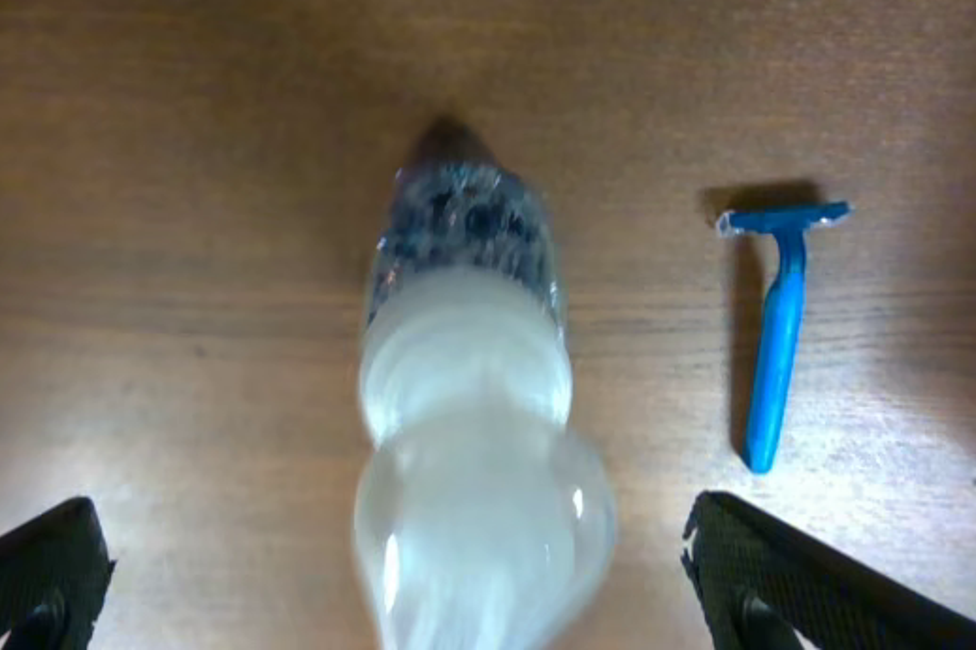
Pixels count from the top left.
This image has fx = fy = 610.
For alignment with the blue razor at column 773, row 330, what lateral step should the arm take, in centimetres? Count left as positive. -13.8
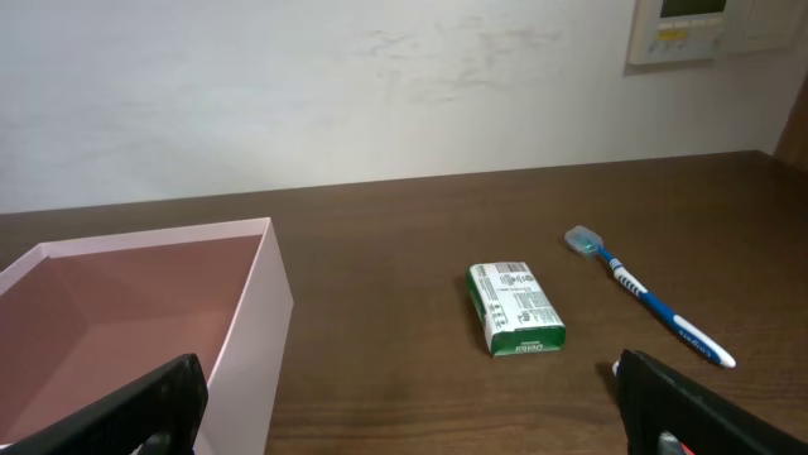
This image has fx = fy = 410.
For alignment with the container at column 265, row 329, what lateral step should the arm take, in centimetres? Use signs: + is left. 9.8
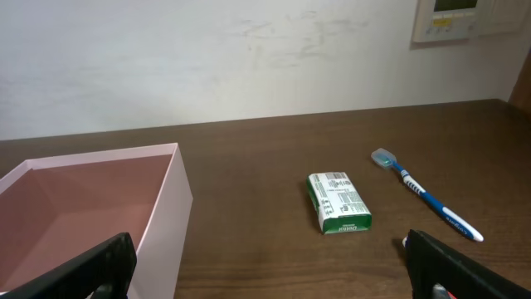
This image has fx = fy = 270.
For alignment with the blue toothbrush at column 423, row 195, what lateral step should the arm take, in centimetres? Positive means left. -20.6
